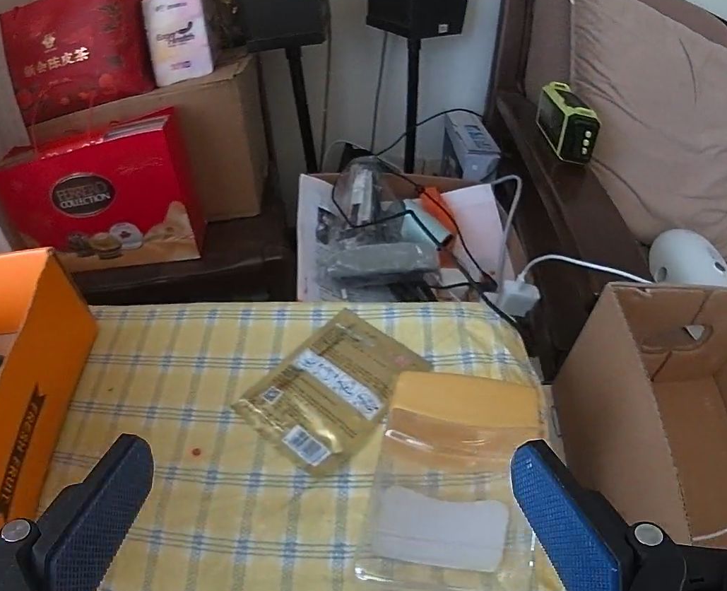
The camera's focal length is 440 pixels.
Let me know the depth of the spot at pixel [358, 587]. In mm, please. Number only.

210

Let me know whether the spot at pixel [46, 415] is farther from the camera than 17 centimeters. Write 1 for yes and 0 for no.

1

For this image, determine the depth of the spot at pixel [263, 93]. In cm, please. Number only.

86

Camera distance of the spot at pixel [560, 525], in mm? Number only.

77

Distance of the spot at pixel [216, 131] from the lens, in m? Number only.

0.62

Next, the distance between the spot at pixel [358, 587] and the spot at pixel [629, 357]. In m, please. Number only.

0.23

